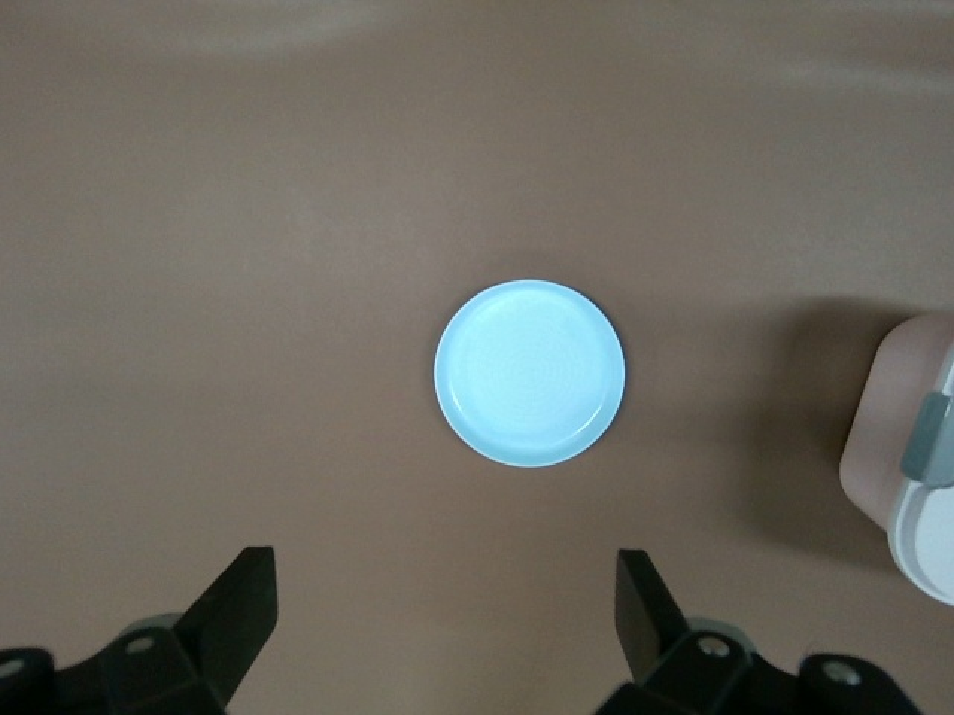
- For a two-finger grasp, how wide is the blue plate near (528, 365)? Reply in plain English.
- About 186 mm.
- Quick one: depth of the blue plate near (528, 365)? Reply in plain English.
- 579 mm from the camera.
